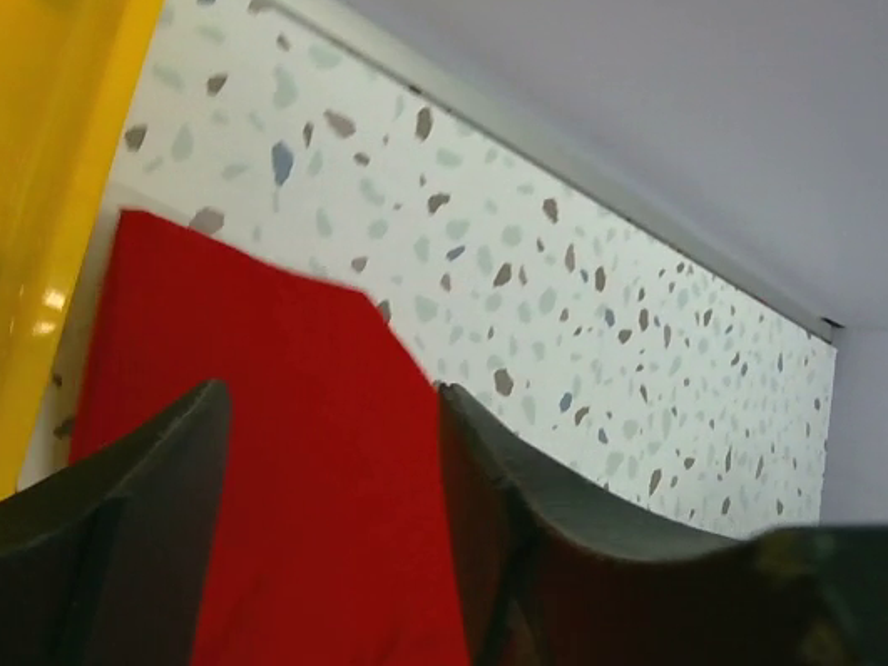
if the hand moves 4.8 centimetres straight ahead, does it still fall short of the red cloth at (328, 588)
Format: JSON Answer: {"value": false}
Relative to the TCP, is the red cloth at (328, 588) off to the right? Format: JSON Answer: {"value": false}
